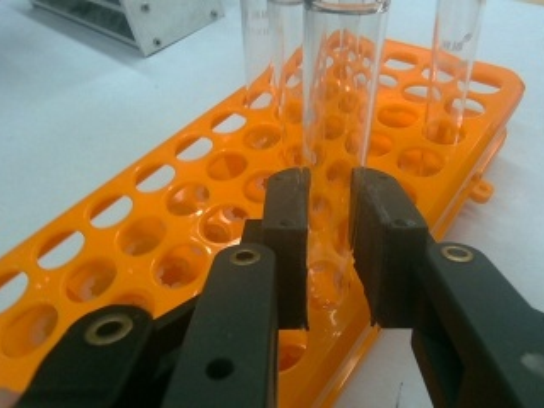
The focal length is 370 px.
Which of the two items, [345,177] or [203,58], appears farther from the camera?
[203,58]

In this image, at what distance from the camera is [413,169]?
0.493 feet

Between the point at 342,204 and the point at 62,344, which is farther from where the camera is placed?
the point at 342,204

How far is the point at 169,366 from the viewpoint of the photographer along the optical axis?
65mm

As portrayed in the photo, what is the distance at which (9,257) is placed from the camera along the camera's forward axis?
0.146m

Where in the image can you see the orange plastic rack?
(153, 221)

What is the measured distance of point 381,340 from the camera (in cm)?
15.0

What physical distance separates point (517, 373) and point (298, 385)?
0.215 feet

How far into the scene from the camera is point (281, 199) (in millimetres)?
86

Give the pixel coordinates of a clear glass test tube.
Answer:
(342,128)

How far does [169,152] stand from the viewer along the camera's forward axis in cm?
17.4

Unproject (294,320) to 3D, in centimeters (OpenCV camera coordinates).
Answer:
(0.5, 2.6, 8.1)

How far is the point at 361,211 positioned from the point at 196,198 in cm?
8.9

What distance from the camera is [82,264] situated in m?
0.139

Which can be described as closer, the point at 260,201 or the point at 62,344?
the point at 62,344

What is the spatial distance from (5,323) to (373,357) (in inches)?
5.15

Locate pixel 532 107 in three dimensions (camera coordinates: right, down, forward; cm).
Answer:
(17.2, -6.4, 22.9)

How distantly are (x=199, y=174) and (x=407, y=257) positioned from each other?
10.6 centimetres

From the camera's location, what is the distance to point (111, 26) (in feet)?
1.190
